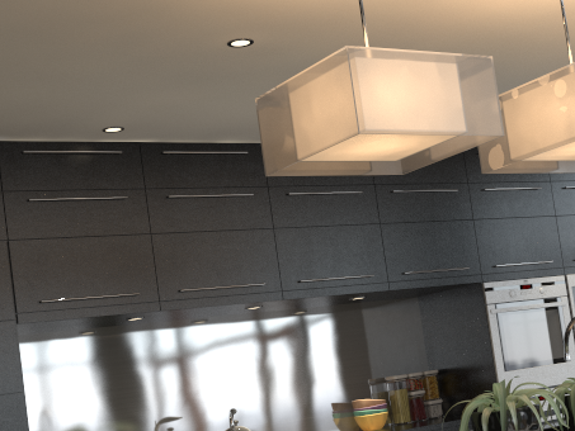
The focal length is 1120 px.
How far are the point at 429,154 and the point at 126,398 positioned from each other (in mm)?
3189

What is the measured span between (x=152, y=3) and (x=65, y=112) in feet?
4.59

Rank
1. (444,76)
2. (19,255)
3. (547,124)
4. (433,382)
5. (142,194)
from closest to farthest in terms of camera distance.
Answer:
(444,76)
(547,124)
(19,255)
(142,194)
(433,382)

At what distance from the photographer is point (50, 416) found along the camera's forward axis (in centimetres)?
612

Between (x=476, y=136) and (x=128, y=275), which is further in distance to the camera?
(x=128, y=275)

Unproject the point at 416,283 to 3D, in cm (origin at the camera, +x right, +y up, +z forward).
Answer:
(77, -40, 664)

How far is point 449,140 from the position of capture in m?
3.65

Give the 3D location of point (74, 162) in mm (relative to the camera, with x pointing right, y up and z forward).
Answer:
(-1041, 254, 5741)

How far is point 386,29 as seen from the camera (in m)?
4.55

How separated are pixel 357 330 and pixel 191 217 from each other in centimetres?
169

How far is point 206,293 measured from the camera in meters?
5.95

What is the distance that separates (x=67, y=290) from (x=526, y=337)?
2.95 metres

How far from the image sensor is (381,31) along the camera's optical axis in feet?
15.0

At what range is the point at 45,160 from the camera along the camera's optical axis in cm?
567

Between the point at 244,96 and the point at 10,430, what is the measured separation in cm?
188

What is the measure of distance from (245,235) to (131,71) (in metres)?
1.61

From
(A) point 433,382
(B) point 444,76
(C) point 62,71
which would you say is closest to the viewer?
(B) point 444,76

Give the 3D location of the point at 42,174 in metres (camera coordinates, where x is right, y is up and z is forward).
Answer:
(-1.17, 0.19, 5.65)

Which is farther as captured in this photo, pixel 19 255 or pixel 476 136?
pixel 19 255

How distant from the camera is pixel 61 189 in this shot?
5.68m

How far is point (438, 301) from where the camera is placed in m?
7.29

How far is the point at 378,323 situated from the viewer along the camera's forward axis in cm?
728

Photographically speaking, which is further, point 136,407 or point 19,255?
point 136,407
